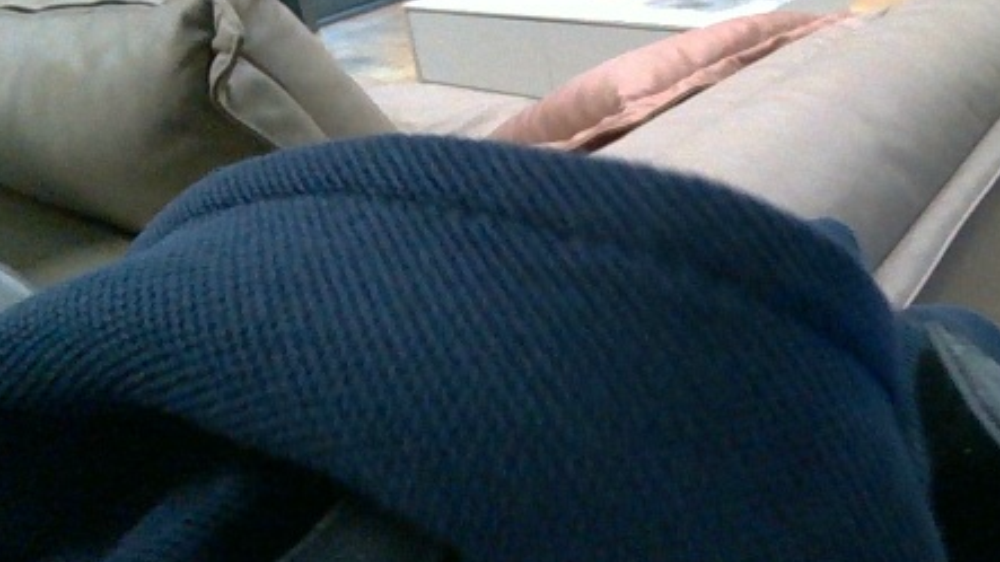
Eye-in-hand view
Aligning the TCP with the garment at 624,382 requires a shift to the left.
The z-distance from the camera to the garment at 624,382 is 6 centimeters.
